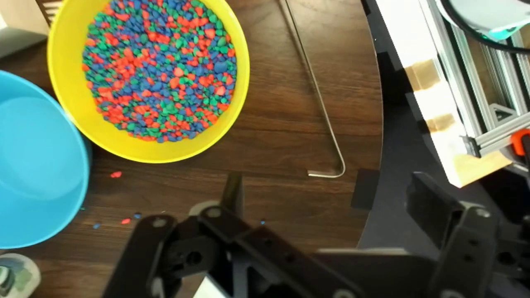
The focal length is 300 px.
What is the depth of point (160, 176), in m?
0.356
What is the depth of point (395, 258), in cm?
9.4
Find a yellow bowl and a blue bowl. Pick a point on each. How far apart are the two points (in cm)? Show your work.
Yellow bowl: pixel (71, 82), depth ≈ 27.8 cm
Blue bowl: pixel (42, 157), depth ≈ 34.2 cm
Offset across the image ≈ 10.2 cm
Depth offset = 34.2 - 27.8 = 6.4 cm
Total distance = √(offset across the image² + depth offset²) = √(10.2² + 6.4²) = 12.0 cm
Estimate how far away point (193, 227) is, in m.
0.113
